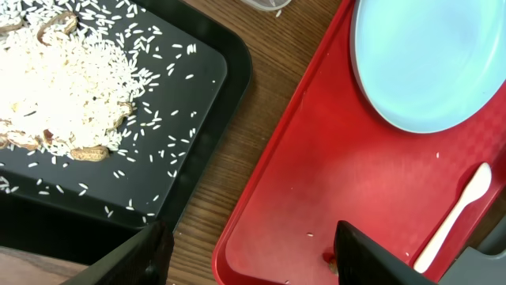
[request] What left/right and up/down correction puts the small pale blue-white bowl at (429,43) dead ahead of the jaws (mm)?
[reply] 168 millimetres right / 52 millimetres up.
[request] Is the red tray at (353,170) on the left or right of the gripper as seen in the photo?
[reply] Right.
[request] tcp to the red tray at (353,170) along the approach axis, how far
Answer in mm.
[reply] Around 152 millimetres.
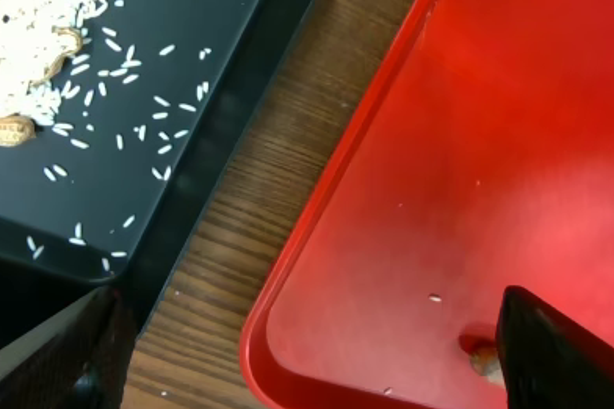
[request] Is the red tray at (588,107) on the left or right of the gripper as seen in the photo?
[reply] Right.
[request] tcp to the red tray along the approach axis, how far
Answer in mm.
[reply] Around 165 millimetres.
